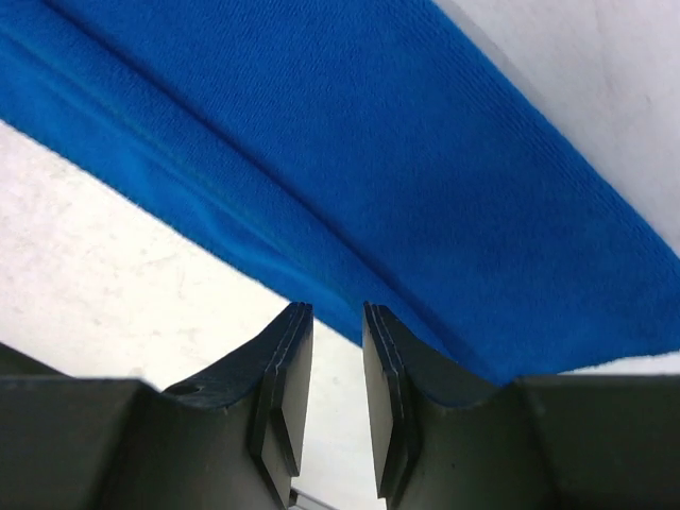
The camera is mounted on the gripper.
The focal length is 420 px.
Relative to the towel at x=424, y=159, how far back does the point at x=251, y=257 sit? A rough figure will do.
2 inches.
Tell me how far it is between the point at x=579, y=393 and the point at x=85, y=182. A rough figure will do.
8 inches.
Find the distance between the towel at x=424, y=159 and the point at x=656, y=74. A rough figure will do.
3 inches.
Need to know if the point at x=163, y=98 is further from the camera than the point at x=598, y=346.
Nope.
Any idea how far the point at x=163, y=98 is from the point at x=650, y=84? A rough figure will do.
6 inches.
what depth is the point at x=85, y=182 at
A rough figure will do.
8 inches.
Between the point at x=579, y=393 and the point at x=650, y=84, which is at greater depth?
The point at x=650, y=84.
